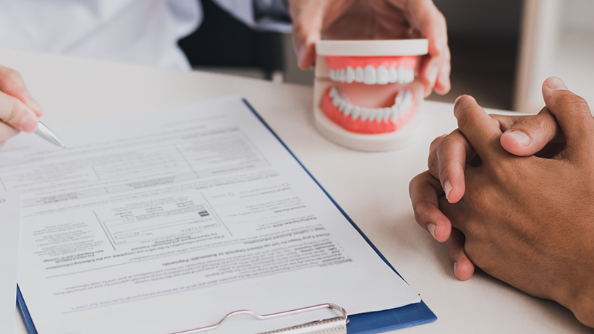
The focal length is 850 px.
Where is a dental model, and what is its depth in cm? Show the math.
Position in the image: (368, 92)
Endpoints: (365, 150), (372, 40)
Size in the image = √((372 - 365)² + (150 - 40)²) = 110 px
Real size ≈ 7.1 cm
Depth = focal length · real size / size in the image = 850 · 7.1 / 110 = 54.9 cm
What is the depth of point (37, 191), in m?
0.497
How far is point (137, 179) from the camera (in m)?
0.507
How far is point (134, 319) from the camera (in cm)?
39.2
